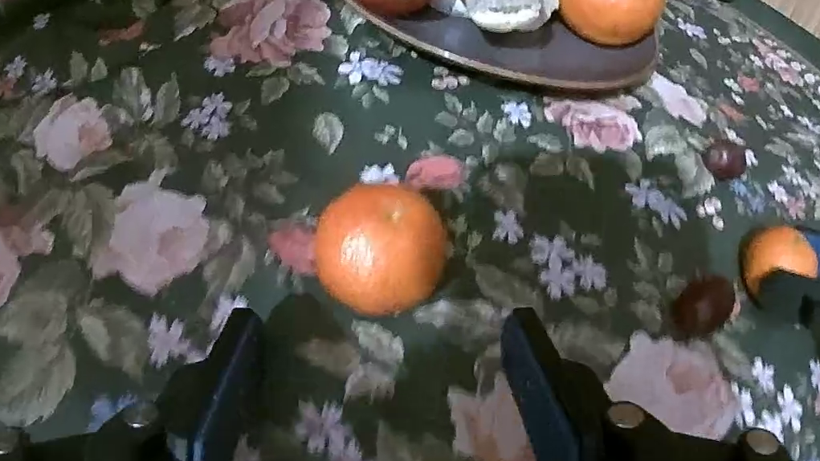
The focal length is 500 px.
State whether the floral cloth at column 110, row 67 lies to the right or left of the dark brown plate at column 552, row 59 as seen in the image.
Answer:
left
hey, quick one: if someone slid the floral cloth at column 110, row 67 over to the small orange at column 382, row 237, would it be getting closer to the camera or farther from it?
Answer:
closer
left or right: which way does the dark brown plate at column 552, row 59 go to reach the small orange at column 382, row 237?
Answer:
left
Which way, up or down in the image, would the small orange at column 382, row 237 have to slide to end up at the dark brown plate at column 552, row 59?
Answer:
up
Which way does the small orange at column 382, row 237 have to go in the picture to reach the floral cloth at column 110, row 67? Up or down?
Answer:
up
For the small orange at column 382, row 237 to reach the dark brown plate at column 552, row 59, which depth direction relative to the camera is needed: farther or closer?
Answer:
farther
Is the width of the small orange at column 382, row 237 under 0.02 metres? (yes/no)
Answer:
no
